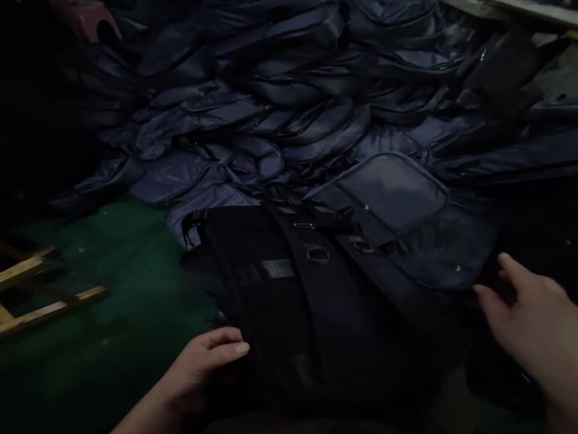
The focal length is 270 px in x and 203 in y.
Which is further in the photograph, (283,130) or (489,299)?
(283,130)

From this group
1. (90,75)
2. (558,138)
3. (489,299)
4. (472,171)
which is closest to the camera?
(489,299)

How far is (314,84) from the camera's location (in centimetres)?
105.0

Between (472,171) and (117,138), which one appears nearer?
(472,171)

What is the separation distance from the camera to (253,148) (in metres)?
1.112

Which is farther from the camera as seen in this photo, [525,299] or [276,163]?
[276,163]

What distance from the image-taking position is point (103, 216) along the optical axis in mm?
1035

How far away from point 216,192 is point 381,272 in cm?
75.2

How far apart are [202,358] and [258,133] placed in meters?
1.022

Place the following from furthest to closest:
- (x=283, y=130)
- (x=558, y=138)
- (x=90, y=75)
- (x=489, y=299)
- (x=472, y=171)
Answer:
(x=90, y=75) → (x=283, y=130) → (x=472, y=171) → (x=558, y=138) → (x=489, y=299)

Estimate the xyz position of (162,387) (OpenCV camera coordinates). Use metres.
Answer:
(-0.127, 0.228, 0.254)

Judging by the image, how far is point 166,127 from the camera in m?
1.171

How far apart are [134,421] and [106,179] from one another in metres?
1.076

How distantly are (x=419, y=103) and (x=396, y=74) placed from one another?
0.164 m

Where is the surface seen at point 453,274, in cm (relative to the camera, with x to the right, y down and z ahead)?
(60.6, 28.5, 105.3)

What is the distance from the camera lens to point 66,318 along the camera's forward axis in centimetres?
71.4

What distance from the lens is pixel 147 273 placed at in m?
0.893

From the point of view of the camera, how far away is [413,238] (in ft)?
3.423

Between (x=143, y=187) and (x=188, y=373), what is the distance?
1.028m

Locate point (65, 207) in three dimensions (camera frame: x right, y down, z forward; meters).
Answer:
(-0.842, -0.047, 0.976)

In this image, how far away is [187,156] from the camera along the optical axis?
3.826ft

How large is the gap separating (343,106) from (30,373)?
148.8cm

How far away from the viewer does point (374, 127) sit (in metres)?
1.194
